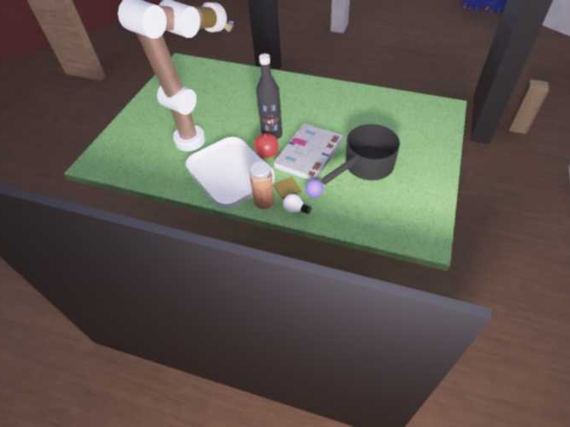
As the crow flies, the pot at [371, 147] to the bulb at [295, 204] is 0.39 metres.
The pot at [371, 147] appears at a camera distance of 1.42 metres.
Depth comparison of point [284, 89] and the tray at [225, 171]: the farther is point [284, 89].
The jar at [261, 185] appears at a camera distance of 1.18 metres.
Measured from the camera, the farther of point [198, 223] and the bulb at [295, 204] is point [198, 223].
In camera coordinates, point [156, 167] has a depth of 1.41 metres.
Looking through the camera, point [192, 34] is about 1.20 metres away.
